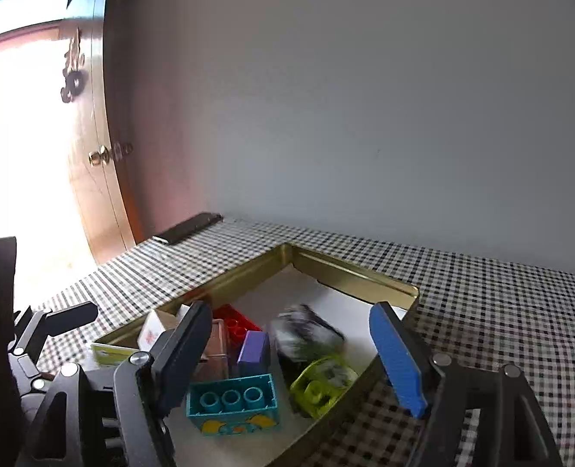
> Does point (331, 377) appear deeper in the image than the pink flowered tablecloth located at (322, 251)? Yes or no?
Not in this picture.
